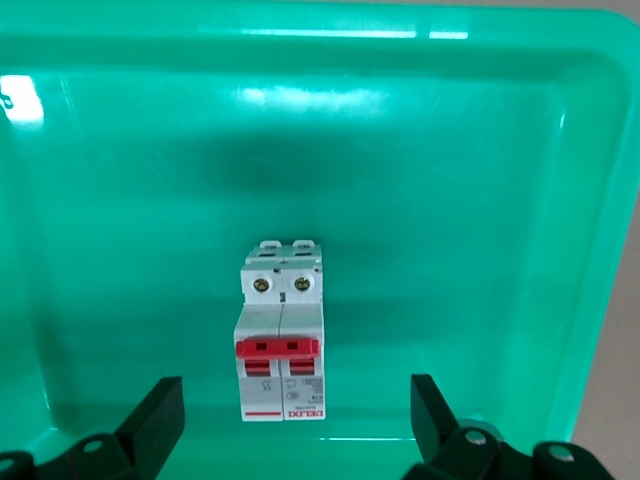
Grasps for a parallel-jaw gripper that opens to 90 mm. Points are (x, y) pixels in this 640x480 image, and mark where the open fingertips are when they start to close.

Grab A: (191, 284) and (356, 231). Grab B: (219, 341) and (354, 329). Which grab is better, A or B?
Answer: B

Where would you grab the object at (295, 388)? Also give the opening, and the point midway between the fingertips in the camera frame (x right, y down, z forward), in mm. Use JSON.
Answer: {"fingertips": [[225, 328], [347, 326]], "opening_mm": 56, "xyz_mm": [-17, 39, 178]}

